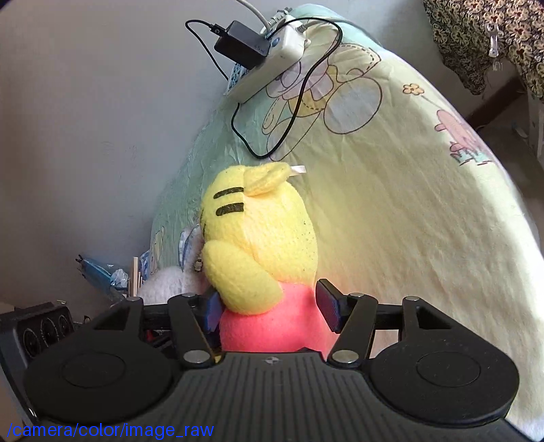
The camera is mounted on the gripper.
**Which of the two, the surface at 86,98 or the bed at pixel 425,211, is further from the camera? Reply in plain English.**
The surface at 86,98 is further away.

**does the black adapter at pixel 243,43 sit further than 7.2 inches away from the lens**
Yep.

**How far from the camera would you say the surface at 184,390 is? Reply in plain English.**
It's 1.7 inches away.

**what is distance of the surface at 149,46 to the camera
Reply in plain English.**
The camera is 14.5 inches from the surface at 149,46.

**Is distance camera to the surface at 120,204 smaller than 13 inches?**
Nope.

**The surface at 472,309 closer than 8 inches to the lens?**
Yep.

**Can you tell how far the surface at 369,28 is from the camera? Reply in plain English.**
Its depth is about 15.6 inches.

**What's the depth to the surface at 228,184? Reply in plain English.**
It's 5.4 inches away.

